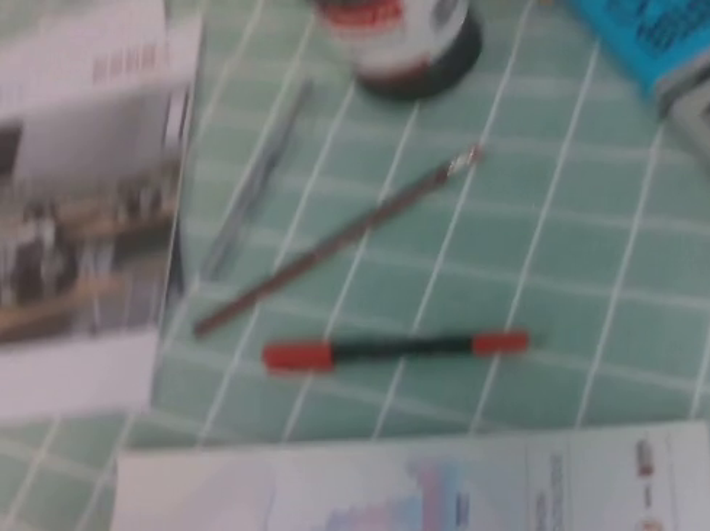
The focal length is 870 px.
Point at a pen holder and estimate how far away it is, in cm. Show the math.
Pixel: (414, 44)
Edge pixels: (341, 50), (481, 50)
Size in pixels = 481 − 341 = 140 px
Actual size ≈ 8.5 cm
Distance from the camera = focal length × actual size / size in pixels = 870 × 8.5 / 140 = 52.8 cm
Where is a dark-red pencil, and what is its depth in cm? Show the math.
Pixel: (336, 240)
Edge pixels: (195, 333), (481, 150)
Size in pixels = √((481 − 195)² + (333 − 150)²) = 340 px
Actual size ≈ 19.6 cm
Distance from the camera = focal length × actual size / size in pixels = 870 × 19.6 / 340 = 50.2 cm
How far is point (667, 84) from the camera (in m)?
0.456
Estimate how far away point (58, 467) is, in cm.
49.6
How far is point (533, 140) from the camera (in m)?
0.496
